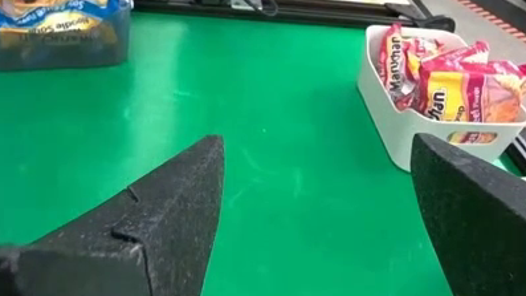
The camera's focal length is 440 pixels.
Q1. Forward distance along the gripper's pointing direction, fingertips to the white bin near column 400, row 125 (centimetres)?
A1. 31.4 cm.

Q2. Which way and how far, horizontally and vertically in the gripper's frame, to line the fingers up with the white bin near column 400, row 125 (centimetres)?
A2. Right: 10.5 cm / down: 14.1 cm.

